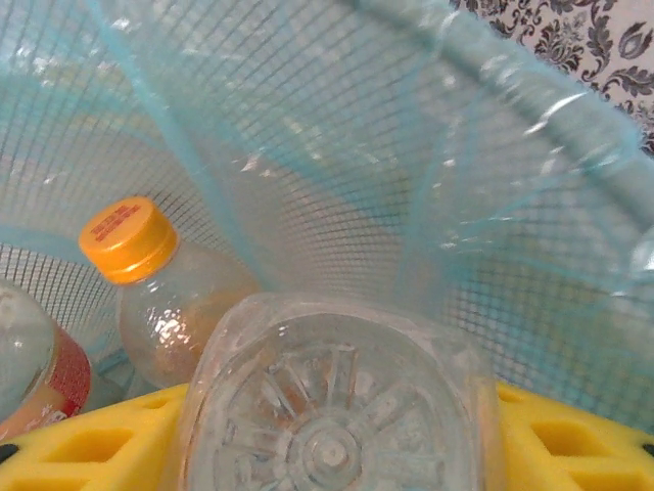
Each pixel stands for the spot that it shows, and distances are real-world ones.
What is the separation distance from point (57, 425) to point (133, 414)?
0.013 metres

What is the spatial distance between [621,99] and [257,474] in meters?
0.225

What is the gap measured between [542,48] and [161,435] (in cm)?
25.8

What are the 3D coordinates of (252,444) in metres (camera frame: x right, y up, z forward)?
(-0.013, -0.035, 0.071)

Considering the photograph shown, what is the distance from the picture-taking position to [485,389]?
3.16 inches

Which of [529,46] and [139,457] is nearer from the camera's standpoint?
[139,457]

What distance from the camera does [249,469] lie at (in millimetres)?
70

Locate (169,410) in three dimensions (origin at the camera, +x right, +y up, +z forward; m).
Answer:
(-0.030, -0.030, 0.076)

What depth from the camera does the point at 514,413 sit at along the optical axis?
0.074 m

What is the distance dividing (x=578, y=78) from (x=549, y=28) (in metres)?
0.033

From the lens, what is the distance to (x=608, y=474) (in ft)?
0.191

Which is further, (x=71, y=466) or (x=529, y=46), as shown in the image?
(x=529, y=46)

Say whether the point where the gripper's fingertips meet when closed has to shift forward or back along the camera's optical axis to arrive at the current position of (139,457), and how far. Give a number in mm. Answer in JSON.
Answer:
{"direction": "back", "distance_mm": 30}

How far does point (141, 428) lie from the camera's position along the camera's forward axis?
70 mm

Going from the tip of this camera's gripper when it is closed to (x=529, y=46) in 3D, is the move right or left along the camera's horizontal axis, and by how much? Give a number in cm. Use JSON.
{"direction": "right", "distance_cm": 11.6}

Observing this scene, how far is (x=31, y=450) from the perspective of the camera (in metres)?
0.064

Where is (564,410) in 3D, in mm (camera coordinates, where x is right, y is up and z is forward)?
(44, -30, 74)

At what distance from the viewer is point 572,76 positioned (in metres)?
0.211

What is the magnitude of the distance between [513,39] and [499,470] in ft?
0.820

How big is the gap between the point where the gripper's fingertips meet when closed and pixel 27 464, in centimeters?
5.7

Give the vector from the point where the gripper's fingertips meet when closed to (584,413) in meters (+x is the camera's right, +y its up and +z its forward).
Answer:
(0.047, 0.005, -0.020)

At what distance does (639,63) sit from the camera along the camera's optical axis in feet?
0.591

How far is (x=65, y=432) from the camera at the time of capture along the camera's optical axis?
7.0cm
